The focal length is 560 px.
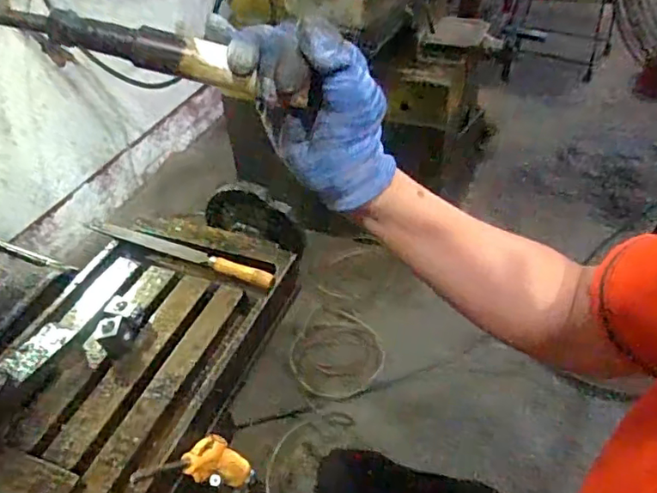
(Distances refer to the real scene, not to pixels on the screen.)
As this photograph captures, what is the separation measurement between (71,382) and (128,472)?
11.9 centimetres

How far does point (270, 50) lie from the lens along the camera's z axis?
0.34 metres

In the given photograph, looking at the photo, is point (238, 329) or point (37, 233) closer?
point (238, 329)

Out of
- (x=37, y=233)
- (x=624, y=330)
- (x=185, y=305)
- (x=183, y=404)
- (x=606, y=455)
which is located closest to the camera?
(x=606, y=455)

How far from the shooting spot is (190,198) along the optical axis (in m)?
2.53

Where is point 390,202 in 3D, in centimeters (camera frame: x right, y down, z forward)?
(4.2, -3.0, 39.1)

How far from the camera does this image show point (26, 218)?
1916 millimetres

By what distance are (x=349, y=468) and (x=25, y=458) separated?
39.0 cm

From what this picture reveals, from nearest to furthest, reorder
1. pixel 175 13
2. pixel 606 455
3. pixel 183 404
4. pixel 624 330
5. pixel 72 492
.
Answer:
pixel 606 455
pixel 624 330
pixel 72 492
pixel 183 404
pixel 175 13

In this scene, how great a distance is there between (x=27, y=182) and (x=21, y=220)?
0.439ft

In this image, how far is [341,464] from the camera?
713 millimetres

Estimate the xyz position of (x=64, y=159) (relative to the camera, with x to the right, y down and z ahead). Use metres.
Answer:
(-0.947, -0.309, 2.011)

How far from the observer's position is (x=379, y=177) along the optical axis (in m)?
0.37

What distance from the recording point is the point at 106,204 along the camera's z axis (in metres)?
2.23

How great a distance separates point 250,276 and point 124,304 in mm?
141

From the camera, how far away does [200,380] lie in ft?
1.85

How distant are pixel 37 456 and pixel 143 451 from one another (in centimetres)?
9.4

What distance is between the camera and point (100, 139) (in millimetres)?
2105

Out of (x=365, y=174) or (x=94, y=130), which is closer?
(x=365, y=174)

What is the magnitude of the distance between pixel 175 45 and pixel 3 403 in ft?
1.21

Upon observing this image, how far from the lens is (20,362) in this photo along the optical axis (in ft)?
1.70

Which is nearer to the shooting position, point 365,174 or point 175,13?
point 365,174

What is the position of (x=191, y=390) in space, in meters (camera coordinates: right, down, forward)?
(-0.141, 0.148, 0.560)
